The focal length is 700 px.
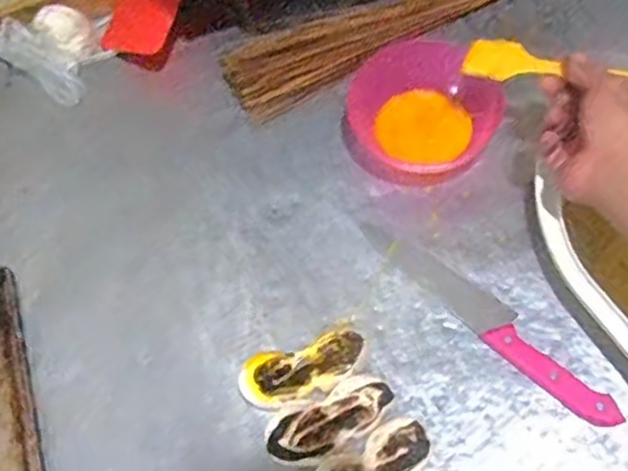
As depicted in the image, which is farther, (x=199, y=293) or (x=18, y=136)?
(x=18, y=136)

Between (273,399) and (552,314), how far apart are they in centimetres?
24.2

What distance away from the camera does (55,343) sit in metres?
0.598

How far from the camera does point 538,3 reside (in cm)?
75.3

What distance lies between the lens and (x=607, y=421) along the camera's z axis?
0.525 m

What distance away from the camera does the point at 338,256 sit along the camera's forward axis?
627mm

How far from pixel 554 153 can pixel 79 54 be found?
1.609ft

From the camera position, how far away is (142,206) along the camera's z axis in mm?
653

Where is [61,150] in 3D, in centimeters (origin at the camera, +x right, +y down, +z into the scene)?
(-23.9, -8.0, 68.4)

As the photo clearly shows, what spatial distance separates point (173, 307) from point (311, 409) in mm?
157

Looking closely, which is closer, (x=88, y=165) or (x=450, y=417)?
(x=450, y=417)

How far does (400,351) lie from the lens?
0.579 metres

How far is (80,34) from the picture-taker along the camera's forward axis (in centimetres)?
73.9

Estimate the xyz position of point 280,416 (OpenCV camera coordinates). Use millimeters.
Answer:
(-25, 137, 533)

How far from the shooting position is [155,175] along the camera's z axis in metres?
0.667

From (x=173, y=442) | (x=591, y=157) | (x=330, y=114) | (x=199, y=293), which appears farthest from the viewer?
(x=330, y=114)

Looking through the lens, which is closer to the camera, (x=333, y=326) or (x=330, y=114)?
(x=333, y=326)

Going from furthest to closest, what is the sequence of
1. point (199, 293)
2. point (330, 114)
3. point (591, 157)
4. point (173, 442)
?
point (330, 114) → point (199, 293) → point (173, 442) → point (591, 157)

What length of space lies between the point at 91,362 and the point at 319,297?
0.636 feet

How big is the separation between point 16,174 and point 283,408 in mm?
349

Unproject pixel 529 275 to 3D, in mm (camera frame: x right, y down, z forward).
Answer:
(188, 35, 598)

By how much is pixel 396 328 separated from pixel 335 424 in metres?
0.103

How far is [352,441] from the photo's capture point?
52.0 centimetres
